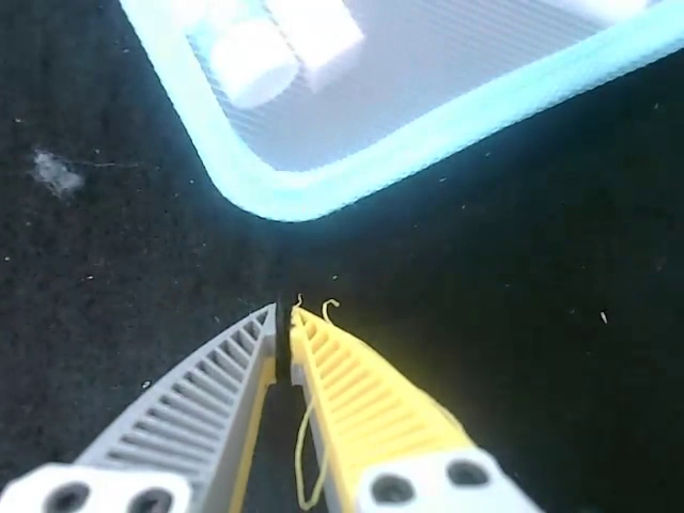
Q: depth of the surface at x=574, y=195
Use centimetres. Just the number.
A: 13.9
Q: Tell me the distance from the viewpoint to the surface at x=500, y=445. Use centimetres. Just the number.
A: 13.4
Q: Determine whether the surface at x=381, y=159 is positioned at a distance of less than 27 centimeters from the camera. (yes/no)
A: Yes
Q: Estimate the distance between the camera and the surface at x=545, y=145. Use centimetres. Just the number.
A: 14.1
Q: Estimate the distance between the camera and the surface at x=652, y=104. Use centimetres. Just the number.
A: 14.2
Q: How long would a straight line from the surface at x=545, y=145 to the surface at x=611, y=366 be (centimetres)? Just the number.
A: 6.5
